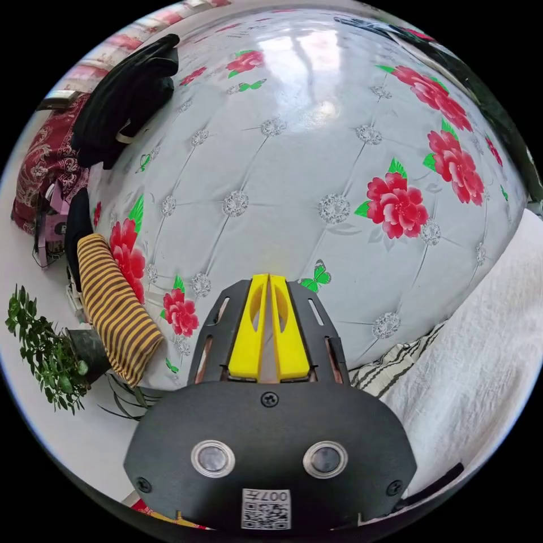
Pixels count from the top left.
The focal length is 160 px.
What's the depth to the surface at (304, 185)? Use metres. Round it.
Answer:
0.22 metres or so.
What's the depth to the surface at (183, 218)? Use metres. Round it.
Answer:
Depth: 0.28 metres.
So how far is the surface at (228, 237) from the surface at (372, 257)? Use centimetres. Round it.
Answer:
About 23 centimetres, straight-line.
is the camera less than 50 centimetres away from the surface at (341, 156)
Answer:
yes
